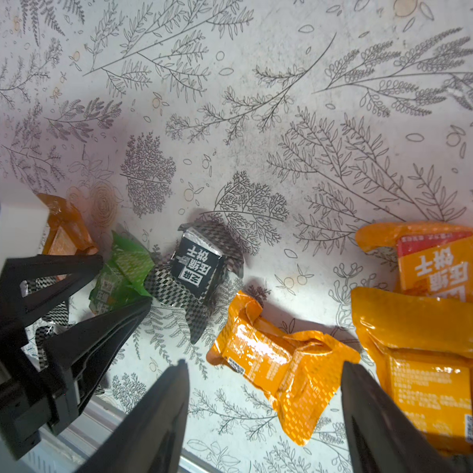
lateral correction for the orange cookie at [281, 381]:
Right.
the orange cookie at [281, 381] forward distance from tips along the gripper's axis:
4 centimetres.
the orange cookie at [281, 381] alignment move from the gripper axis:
1 centimetre right / 6 centimetres down.
